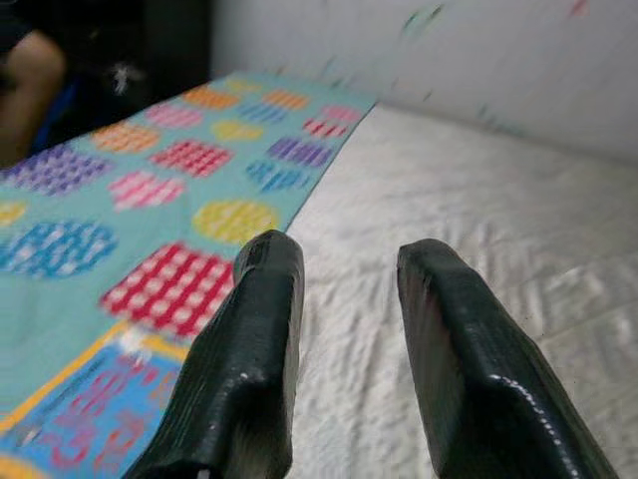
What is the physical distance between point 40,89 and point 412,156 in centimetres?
92.2

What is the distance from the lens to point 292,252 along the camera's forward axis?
0.08m

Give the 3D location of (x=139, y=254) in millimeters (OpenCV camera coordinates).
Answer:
(-232, 26, 525)

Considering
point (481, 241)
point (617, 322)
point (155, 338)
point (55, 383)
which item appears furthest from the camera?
point (481, 241)

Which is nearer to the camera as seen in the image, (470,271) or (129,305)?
(470,271)

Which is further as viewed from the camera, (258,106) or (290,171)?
(258,106)

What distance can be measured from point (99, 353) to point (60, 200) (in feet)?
1.07

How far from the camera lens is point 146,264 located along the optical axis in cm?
51.1

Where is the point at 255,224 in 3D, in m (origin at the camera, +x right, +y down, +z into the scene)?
(-0.099, -0.017, 0.632)

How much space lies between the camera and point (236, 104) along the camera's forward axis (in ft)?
3.53

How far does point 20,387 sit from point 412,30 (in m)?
1.29

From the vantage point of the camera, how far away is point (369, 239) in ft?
2.12

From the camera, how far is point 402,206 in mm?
762

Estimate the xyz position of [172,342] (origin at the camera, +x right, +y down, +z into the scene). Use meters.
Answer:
(-0.150, 0.110, 0.417)

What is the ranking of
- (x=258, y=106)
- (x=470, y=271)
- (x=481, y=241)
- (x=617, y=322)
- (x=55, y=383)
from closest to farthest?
(x=470, y=271), (x=55, y=383), (x=617, y=322), (x=481, y=241), (x=258, y=106)

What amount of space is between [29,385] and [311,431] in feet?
0.80

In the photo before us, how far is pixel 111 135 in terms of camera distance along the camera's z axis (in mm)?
812

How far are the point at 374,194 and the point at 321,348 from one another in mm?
413

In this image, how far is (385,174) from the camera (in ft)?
2.87

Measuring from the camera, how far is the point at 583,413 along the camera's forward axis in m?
0.42

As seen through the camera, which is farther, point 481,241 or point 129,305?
point 481,241

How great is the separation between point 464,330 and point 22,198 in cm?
69.6

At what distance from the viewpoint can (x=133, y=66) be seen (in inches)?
45.61
